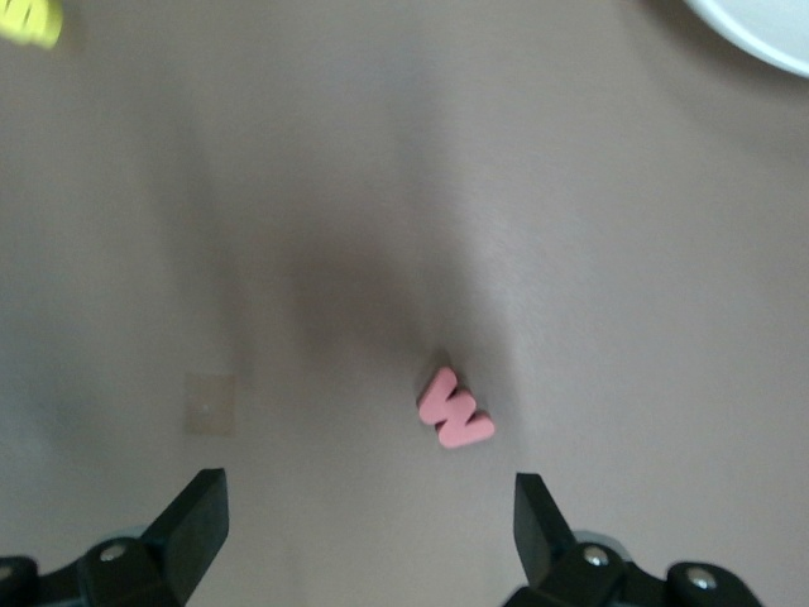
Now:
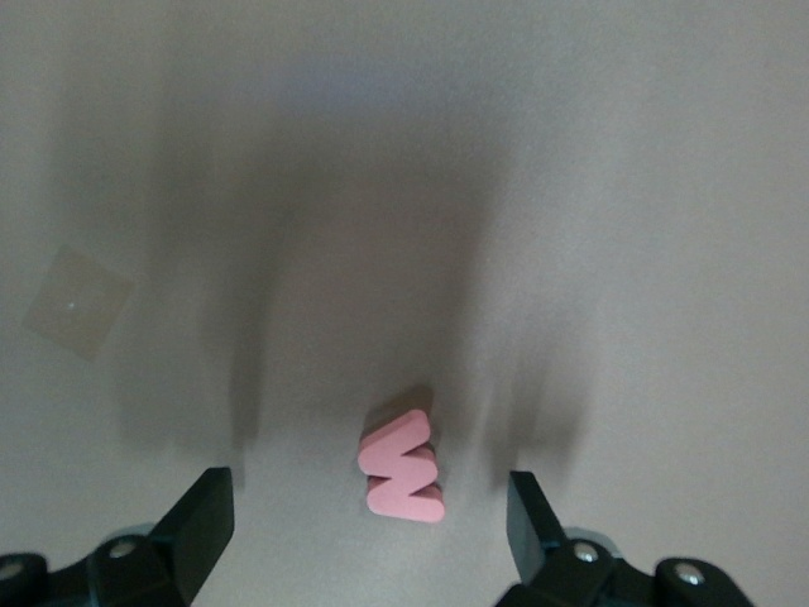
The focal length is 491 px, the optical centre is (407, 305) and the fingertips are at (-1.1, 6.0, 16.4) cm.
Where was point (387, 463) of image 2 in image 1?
[439, 409]
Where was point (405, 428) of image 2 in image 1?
[440, 382]
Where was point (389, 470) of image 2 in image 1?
[442, 413]
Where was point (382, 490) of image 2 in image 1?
[445, 429]
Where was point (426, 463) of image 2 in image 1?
[466, 398]
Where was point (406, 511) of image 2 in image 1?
[468, 436]
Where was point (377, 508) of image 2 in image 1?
[449, 442]
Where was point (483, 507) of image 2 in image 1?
[520, 410]
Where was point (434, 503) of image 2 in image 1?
[485, 423]
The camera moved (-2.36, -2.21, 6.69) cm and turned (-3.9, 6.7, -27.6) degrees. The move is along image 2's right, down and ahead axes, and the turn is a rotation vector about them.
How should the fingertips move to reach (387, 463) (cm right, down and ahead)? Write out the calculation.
In image 1: (439, 409)
Lens distortion: small
With the camera's turn undone = (439, 409) rotated by (3.9, -6.7, 27.6) degrees = (340, 366)
Disparity in y = 366 - 463 = -97 px
Pixels from centre = 366 - 305 = 61 px
Depth = (focal length * move down - pixels from centre * move ahead) / disparity = (491 * (-2.21) - 61 * 6.69) / (-97) = (-1085.11 - 408.09) / (-97) = -1493.2 / (-97) = 15.4 cm
Right of the camera = (x - centre x) * depth / focal length = (387 - 407) * 15.4 / 491 = -0.6 cm
Down from the camera = (y - centre y) * depth / focal length = (463 - 305) * 15.4 / 491 = 5.0 cm
Offset = (right, down, depth) - fingertips = (-0.6, 5.0, 15.4) - (-1.1, 6.0, 16.4) = (0.5, -1.0, -1.0) cm
Between the fingers? maybe
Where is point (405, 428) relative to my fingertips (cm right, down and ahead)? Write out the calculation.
In image 1: (440, 382)
Lens distortion: small
With the camera's turn undone = (440, 382) rotated by (3.9, -6.7, 27.6) degrees = (353, 342)
Disparity in y = 342 - 428 = -86 px
Pixels from centre = 342 - 305 = 37 px
Depth = (focal length * move down - pixels from centre * move ahead) / disparity = (491 * (-2.21) - 37 * 6.69) / (-86) = (-1085.11 - 247.53) / (-86) = -1332.64 / (-86) = 15.5 cm
Right of the camera = (x - centre x) * depth / focal length = (405 - 407) * 15.5 / 491 = -0.1 cm
Down from the camera = (y - centre y) * depth / focal length = (428 - 305) * 15.5 / 491 = 3.9 cm
Offset = (right, down, depth) - fingertips = (-0.1, 3.9, 15.5) - (-1.1, 6.0, 16.4) = (1.0, -2.1, -0.9) cm
Between the fingers? no
